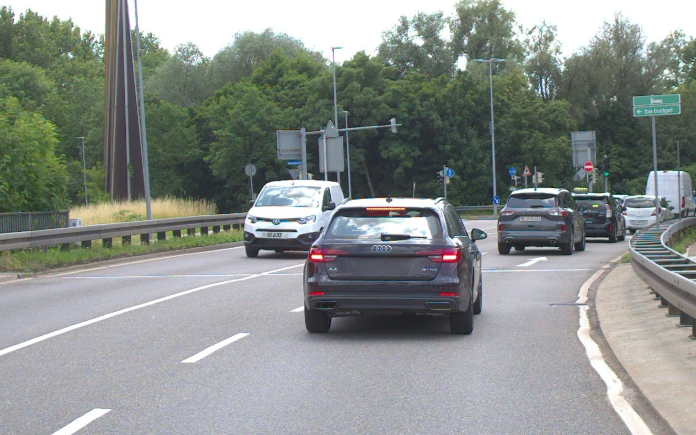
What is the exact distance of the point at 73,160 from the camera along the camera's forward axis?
4050 cm

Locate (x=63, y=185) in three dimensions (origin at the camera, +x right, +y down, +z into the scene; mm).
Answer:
(-7154, -788, 39344)

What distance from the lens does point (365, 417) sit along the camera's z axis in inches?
421

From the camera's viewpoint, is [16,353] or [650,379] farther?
[16,353]

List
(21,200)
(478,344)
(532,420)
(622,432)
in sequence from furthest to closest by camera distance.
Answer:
(21,200) → (478,344) → (532,420) → (622,432)

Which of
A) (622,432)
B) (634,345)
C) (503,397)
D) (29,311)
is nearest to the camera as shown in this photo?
(622,432)

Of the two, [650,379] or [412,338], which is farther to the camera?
[412,338]

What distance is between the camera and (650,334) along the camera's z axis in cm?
1559

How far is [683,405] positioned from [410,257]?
517cm

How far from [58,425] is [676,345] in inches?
252

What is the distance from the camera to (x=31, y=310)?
66.1ft

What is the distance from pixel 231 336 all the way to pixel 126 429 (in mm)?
6553

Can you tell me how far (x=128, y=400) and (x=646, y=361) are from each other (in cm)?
463

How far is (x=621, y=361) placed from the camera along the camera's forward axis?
13727 mm

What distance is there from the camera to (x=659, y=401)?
429 inches

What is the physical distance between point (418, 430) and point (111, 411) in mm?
2253

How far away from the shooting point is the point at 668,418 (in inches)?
407

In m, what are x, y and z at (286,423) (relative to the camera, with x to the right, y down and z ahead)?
(-0.41, 1.36, 10.39)

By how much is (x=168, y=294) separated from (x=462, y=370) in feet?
33.5

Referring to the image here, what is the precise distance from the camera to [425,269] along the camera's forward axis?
15471 mm

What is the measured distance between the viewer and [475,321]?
51.8 feet

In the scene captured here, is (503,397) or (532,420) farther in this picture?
(503,397)

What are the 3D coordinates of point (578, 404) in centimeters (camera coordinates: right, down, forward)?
(167, 134, 1136)
